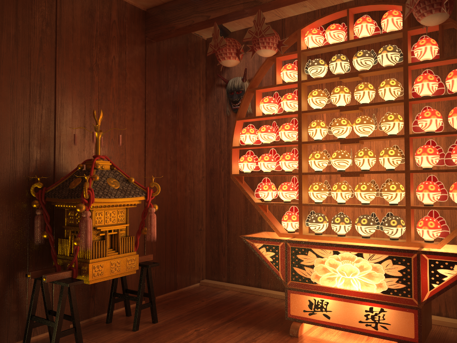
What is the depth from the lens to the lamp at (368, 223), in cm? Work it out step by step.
Edge pixels: (358, 232), (377, 217)
True size across the line of sight ≈ 16.3 cm
Size in pixels = √((377 − 358)² + (232 − 217)²) = 24 px
Focal length ≈ 390 px
Depth = focal length × true size / size in pixels = 390 × 16.3 / 24 = 264.9 cm
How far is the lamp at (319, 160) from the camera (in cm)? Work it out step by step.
Edge pixels: (308, 161), (330, 161)
True size across the line of sight ≈ 16.0 cm
Size in pixels = 330 − 308 = 22 px
Depth = focal length × true size / size in pixels = 390 × 16.0 / 22 = 283.6 cm
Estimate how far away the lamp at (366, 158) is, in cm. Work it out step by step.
Edge pixels: (365, 147), (365, 170)
True size across the line of sight ≈ 15.4 cm
Size in pixels = 170 − 147 = 23 px
Depth = focal length × true size / size in pixels = 390 × 15.4 / 23 = 261.1 cm
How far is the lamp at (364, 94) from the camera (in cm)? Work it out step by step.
Edge pixels: (353, 92), (375, 92)
True size across the line of sight ≈ 14.6 cm
Size in pixels = 375 − 353 = 22 px
Depth = focal length × true size / size in pixels = 390 × 14.6 / 22 = 258.8 cm
